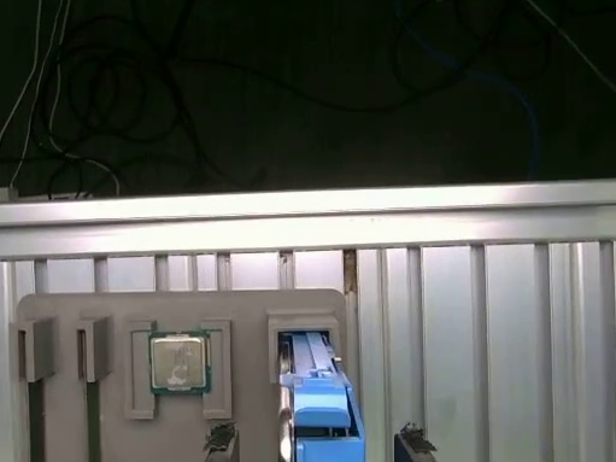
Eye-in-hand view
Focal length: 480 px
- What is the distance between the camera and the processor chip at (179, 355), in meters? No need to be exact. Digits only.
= 0.28
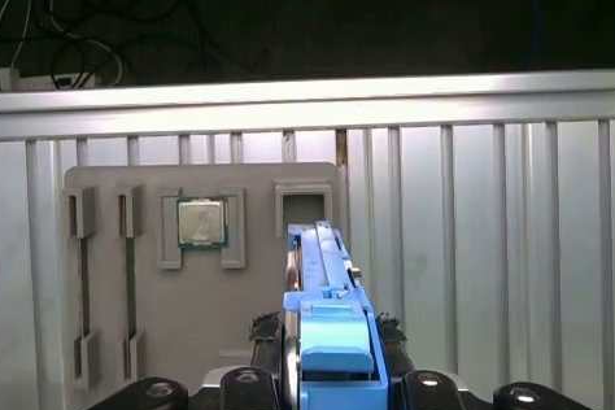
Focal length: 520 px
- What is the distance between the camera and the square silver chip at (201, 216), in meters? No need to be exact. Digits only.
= 0.37
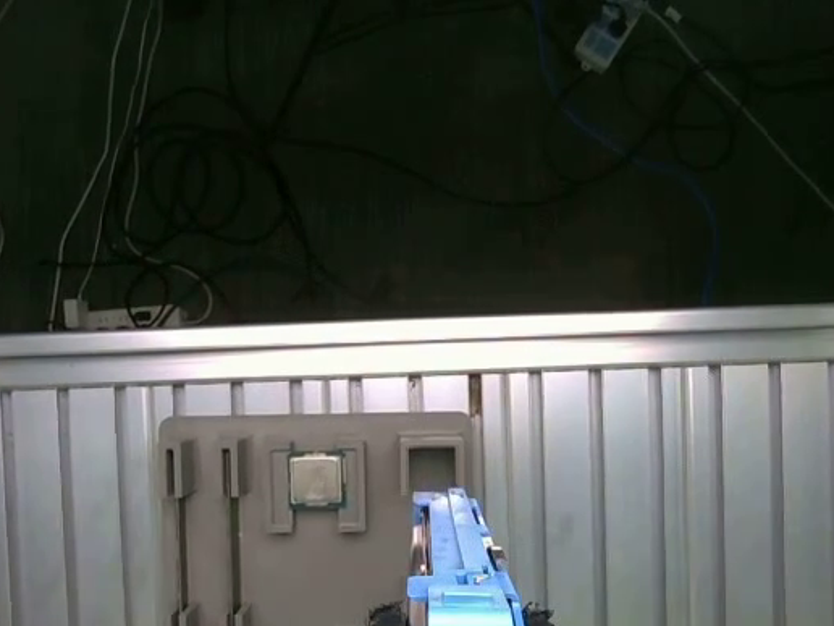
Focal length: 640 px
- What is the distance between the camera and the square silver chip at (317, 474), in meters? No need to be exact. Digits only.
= 0.41
